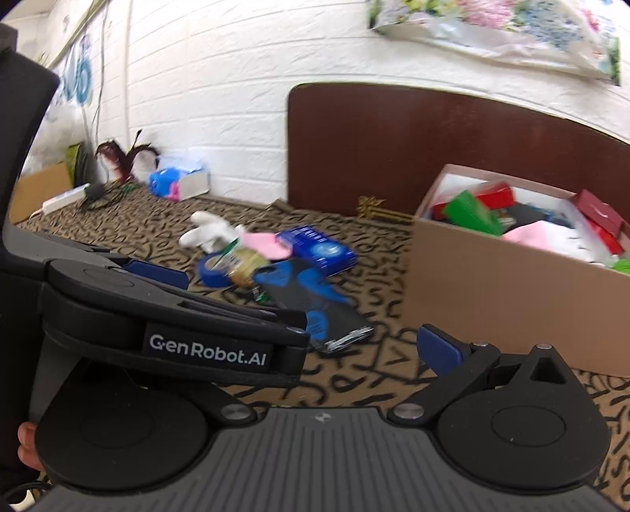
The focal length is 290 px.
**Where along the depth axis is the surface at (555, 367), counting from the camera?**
Roughly 68 mm

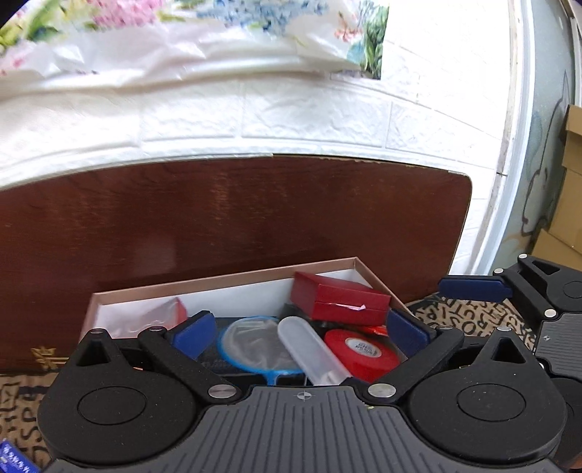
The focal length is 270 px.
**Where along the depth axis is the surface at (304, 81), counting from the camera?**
Roughly 254 mm

